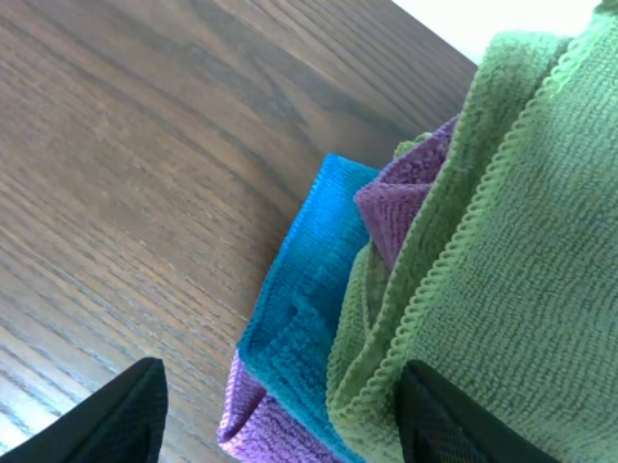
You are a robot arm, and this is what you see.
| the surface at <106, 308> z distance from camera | 7 in. |
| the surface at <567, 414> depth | 4 in. |
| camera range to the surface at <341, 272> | 6 in. |
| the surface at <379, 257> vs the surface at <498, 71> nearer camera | The surface at <498, 71>. |
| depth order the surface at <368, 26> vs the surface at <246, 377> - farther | The surface at <368, 26>. |
